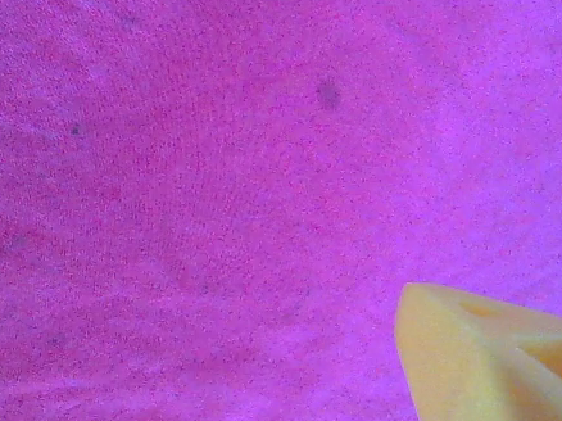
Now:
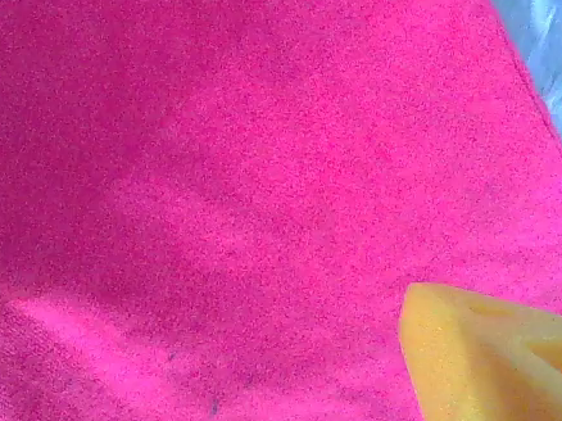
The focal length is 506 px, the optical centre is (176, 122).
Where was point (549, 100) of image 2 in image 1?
out of view
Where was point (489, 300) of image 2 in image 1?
on the gripper
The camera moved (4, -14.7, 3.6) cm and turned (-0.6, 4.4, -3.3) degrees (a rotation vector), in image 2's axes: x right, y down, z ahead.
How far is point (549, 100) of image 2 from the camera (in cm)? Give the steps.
In image 1: out of view, so can't triangulate
Depth: about 19.4 cm
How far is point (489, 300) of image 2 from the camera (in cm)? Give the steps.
In image 1: it moves with the camera, so can't triangulate
Depth: about 8.0 cm
